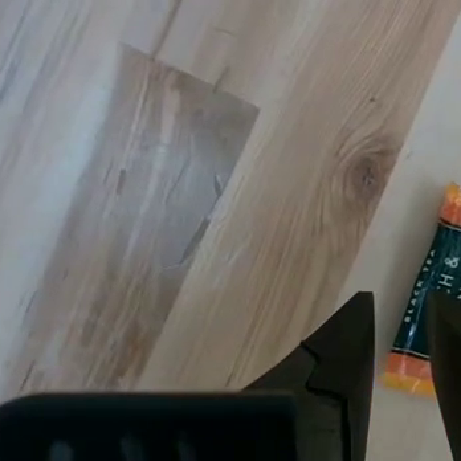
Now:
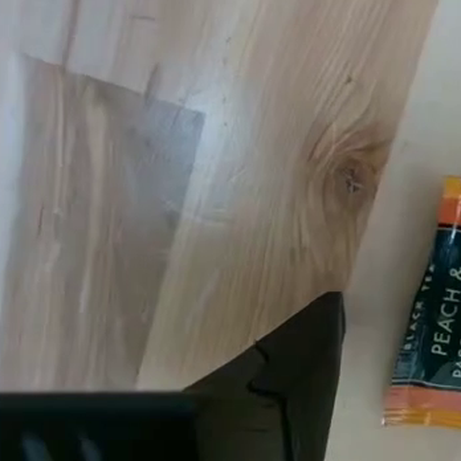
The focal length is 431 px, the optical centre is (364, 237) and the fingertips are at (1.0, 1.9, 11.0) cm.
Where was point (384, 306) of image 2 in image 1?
[387, 281]
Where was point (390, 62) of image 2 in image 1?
[404, 91]
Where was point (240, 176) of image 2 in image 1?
[279, 161]
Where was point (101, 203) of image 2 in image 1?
[162, 166]
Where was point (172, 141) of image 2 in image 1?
[231, 125]
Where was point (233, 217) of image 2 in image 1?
[270, 192]
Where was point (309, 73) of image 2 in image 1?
[343, 90]
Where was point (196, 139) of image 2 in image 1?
[250, 127]
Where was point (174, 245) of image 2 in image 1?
[217, 209]
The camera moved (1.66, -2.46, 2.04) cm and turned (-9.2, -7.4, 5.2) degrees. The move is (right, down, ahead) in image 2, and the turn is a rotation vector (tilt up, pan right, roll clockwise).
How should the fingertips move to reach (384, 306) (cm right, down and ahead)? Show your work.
Same point in image 1: (387, 281)
Lens distortion: small
Without the rotation = (387, 281) rotated by (9.2, 7.4, -5.2) degrees = (444, 207)
Disparity in y = 207 - 306 = -99 px
Pixels from centre = 207 - 237 = -30 px
Depth = (focal length * move down - pixels from centre * move ahead) / disparity = (431 * (-2.46) - (-30) * 2.04) / (-99) = (-1060.26 - (-61.2)) / (-99) = -999.06 / (-99) = 10.1 cm
Right of the camera = (x - centre x) * depth / focal length = (384 - 364) * 10.1 / 431 = 0.5 cm
Down from the camera = (y - centre y) * depth / focal length = (306 - 237) * 10.1 / 431 = 1.6 cm
Offset = (right, down, depth) - fingertips = (0.5, 1.6, 10.1) - (1.0, 1.9, 11.0) = (-0.5, -0.3, -0.9) cm
Between the fingers? yes
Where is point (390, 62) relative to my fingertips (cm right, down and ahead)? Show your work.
Same point in image 1: (404, 91)
Lens distortion: small
Without the rotation = (404, 91) rotated by (9.2, 7.4, -5.2) degrees = (448, -1)
Disparity in y = -1 - 62 = -63 px
Pixels from centre = -1 - 237 = -238 px
Depth = (focal length * move down - pixels from centre * move ahead) / disparity = (431 * (-2.46) - (-238) * 2.04) / (-63) = (-1060.26 - (-485.52)) / (-63) = -574.74 / (-63) = 9.1 cm
Right of the camera = (x - centre x) * depth / focal length = (390 - 364) * 9.1 / 431 = 0.5 cm
Down from the camera = (y - centre y) * depth / focal length = (62 - 237) * 9.1 / 431 = -3.7 cm
Offset = (right, down, depth) - fingertips = (0.5, -3.7, 9.1) - (1.0, 1.9, 11.0) = (-0.5, -5.6, -1.9) cm
Between the fingers? no
